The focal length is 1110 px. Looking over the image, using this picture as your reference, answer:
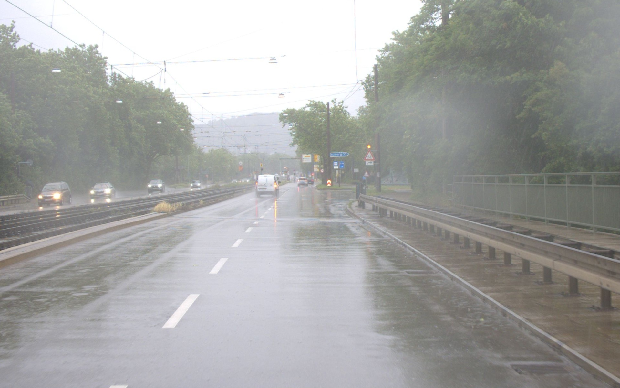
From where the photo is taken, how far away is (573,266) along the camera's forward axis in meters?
11.7

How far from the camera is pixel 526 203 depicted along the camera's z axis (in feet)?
107

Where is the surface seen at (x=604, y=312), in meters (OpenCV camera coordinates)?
(3.03, 1.25, 11.31)

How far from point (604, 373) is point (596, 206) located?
16871mm

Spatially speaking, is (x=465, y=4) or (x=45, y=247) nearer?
(x=45, y=247)

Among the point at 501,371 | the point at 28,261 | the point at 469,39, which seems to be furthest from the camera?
the point at 469,39

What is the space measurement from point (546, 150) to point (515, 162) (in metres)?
5.01

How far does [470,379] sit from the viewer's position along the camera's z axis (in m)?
8.31

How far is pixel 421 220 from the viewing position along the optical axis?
98.9 feet

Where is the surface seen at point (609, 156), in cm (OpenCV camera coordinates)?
(957, -104, 3511)

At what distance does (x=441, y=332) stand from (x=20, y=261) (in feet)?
32.6

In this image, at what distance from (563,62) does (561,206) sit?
1309 cm

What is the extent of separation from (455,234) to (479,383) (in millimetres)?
15197

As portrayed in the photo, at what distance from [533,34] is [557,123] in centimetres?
486

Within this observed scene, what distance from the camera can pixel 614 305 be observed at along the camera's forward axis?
11380 mm

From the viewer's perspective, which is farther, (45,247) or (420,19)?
(420,19)

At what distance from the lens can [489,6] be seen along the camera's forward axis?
137 ft

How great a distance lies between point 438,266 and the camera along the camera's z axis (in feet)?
62.4

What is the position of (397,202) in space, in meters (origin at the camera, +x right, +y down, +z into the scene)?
(2.75, 0.39, 33.71)

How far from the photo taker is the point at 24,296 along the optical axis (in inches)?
541

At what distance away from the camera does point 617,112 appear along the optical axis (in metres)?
35.5

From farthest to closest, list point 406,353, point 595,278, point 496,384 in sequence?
point 595,278, point 406,353, point 496,384

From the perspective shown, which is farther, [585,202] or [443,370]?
[585,202]
